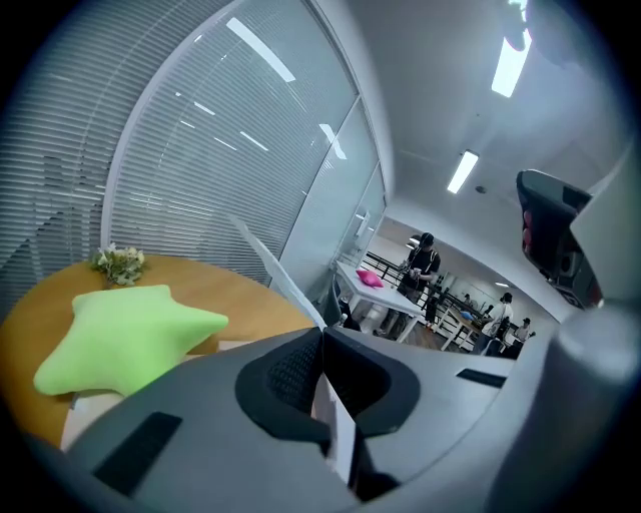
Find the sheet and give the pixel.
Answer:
[275,276]

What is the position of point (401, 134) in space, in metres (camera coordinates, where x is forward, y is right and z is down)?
(2.405, 1.662, -2.517)

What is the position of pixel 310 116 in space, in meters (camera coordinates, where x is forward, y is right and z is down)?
(0.843, -0.070, -0.989)

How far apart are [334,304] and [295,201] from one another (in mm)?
845

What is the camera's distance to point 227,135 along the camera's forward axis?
561 millimetres

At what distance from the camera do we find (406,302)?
5.686ft

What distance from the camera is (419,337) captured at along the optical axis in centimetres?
268.7

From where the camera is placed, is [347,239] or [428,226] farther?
[428,226]

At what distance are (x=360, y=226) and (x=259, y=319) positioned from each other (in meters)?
2.56

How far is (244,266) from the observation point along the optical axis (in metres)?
1.03

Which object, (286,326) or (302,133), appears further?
(302,133)

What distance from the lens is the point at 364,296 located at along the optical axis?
139.5 cm

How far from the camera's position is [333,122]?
1.02m

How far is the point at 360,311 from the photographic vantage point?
2891mm

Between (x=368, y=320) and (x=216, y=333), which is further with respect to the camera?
(x=368, y=320)

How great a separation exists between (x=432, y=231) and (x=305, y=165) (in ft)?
13.51

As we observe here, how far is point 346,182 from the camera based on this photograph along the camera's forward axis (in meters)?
1.67

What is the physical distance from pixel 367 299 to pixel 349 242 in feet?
4.57
